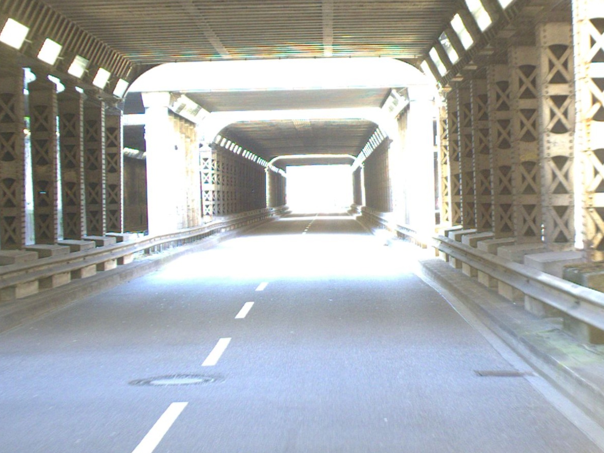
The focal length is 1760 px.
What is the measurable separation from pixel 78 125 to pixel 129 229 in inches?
265

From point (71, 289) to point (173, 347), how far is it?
8.95 m

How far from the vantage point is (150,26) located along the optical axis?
108ft

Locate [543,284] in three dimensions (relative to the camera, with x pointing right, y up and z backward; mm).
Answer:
(2709, -648, -19616)

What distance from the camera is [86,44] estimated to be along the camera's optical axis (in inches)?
1265

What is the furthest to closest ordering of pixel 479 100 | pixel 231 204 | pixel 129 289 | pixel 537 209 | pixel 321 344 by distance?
pixel 231 204 > pixel 479 100 > pixel 129 289 > pixel 537 209 > pixel 321 344

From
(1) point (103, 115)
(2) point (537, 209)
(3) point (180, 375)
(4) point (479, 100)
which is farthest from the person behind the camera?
(1) point (103, 115)

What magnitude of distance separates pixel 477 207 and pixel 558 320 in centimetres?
1941

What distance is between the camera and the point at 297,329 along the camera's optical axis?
20.0 meters

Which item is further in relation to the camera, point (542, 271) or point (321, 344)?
point (542, 271)

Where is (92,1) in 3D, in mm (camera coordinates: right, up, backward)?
(-3364, 3591, -28363)

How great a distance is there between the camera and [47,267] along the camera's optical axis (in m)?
26.4

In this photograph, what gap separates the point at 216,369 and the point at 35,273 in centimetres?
1018

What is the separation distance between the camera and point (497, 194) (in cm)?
3089

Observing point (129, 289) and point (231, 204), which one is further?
point (231, 204)

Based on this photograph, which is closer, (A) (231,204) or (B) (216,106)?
(B) (216,106)

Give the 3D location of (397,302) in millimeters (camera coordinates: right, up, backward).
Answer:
(1325, -1038, -24250)

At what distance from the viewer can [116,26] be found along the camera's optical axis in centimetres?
3263

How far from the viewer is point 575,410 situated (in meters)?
12.7

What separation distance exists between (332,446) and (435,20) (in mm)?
22786

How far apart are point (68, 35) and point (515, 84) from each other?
771cm

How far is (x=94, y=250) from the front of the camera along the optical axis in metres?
30.9

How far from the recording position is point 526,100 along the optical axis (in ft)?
79.5
